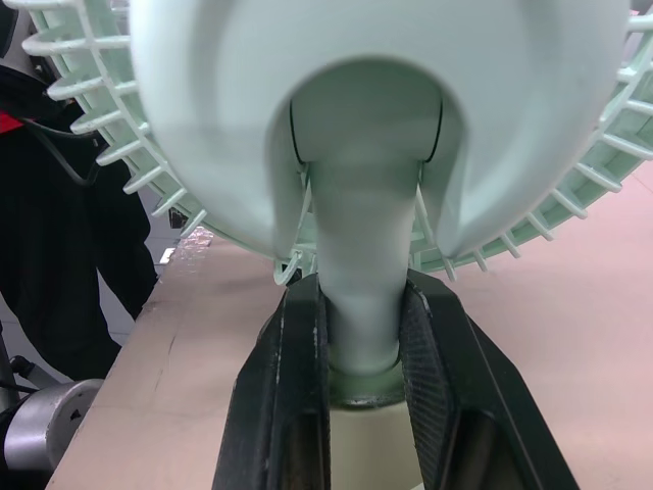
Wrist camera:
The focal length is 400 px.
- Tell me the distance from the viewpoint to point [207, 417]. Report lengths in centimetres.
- 18.7 centimeters
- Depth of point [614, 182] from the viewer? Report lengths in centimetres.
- 8.3 centimeters
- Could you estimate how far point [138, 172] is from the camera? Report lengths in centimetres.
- 9.2 centimeters
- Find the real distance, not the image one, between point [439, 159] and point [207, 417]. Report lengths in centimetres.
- 17.2 centimeters
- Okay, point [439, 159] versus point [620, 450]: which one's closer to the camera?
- point [439, 159]
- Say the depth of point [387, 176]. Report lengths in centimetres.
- 6.4 centimeters
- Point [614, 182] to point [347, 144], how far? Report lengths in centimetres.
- 6.2 centimeters
